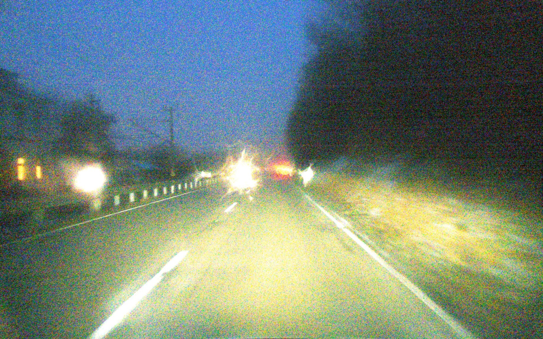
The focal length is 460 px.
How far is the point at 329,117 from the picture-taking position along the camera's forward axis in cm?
4623

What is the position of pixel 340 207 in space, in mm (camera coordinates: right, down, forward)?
(2264, 1371, 16087)

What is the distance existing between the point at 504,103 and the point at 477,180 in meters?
1.84

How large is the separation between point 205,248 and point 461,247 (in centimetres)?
453

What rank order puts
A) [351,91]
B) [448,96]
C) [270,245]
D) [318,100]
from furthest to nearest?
1. [318,100]
2. [351,91]
3. [448,96]
4. [270,245]

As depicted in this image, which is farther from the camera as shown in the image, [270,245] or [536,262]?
[270,245]

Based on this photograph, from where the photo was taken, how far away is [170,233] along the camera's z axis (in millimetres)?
10510

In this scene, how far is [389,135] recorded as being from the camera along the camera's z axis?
77.3 ft

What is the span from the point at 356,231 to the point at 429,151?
7.47m

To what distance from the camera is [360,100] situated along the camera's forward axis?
96.2 ft

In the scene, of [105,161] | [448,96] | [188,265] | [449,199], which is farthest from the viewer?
[105,161]

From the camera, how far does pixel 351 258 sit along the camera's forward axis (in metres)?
7.71

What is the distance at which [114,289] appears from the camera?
5769mm

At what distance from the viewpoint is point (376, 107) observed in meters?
27.2

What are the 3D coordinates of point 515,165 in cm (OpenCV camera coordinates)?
(470, -2, 896)

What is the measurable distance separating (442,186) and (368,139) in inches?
831

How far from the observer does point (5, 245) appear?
8.99 metres

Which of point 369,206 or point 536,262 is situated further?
point 369,206

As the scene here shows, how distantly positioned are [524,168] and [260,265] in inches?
193

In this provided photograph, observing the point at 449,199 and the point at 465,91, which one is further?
the point at 465,91

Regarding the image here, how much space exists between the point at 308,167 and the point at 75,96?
24.7 m

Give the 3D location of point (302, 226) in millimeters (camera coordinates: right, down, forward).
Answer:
(693, 1501, 12120)

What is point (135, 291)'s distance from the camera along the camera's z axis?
573 centimetres
